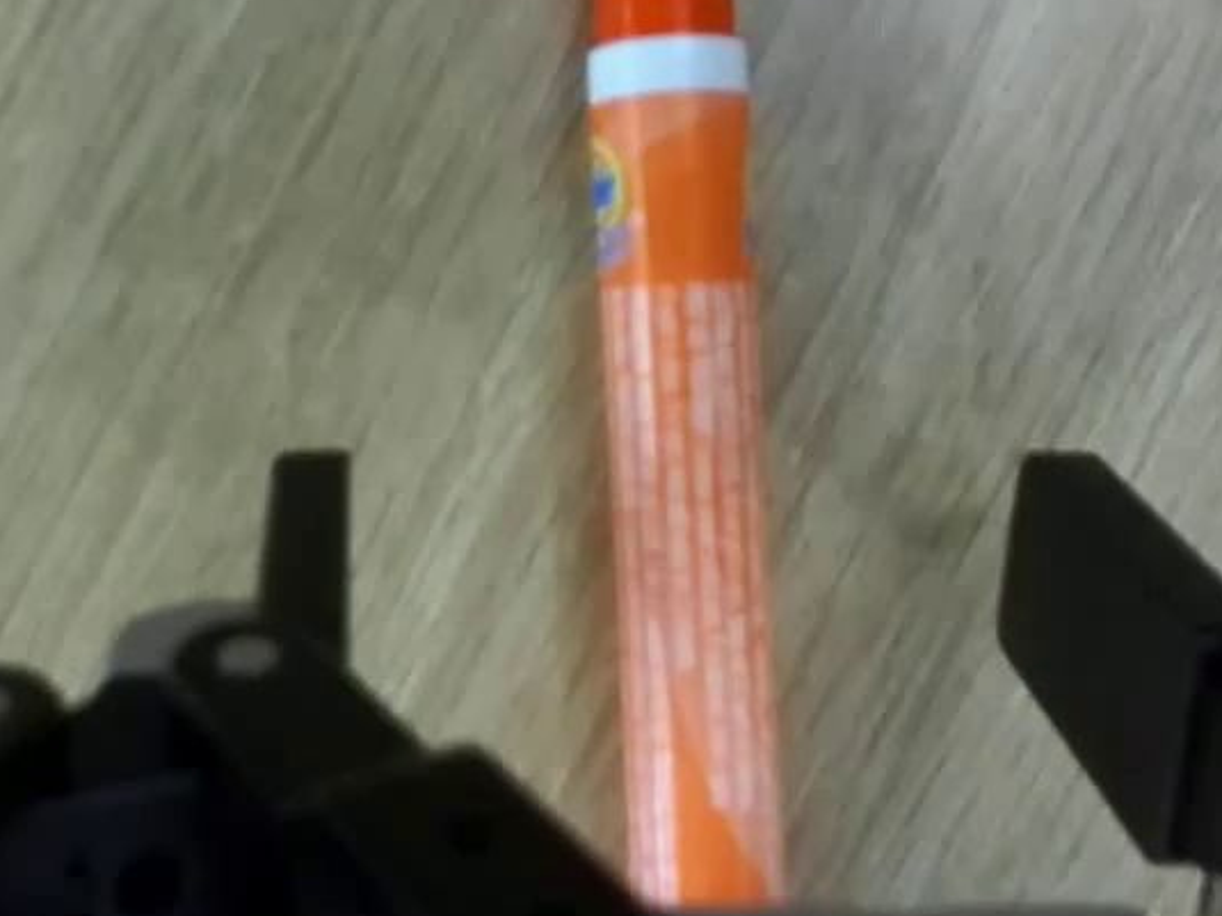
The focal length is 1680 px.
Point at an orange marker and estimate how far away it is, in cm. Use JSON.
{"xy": [677, 327], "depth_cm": 16.4}
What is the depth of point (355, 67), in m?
0.181
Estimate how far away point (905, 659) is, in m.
0.178
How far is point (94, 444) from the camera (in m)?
0.183
